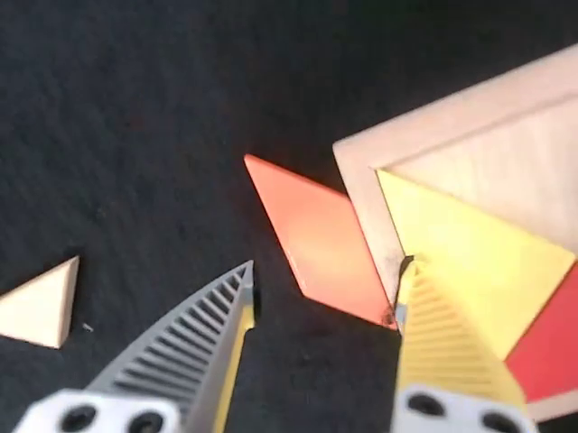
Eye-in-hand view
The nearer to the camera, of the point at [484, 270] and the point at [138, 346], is the point at [138, 346].
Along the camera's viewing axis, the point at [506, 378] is 0.080 m out.
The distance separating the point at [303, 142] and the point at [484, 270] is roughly 0.071 m.
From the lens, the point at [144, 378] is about 0.083 m away.
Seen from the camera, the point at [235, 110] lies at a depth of 0.124 m.
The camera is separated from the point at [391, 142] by 0.122 m.
